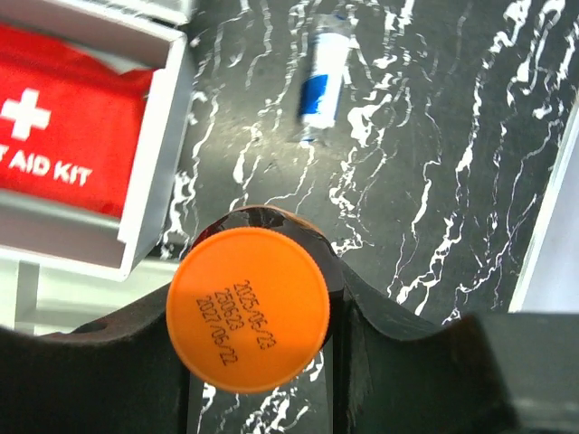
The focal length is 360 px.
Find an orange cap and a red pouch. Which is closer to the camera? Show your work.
Orange cap: pixel (248, 302), depth ≈ 6.7 cm
Red pouch: pixel (71, 113), depth ≈ 27.7 cm
Compare the depths: 6.7 < 27.7
Closer to the camera: orange cap
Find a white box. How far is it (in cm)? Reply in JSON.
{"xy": [49, 234], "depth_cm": 25.3}
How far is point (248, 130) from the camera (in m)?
0.34
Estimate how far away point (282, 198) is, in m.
0.36
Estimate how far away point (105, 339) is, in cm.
5.5
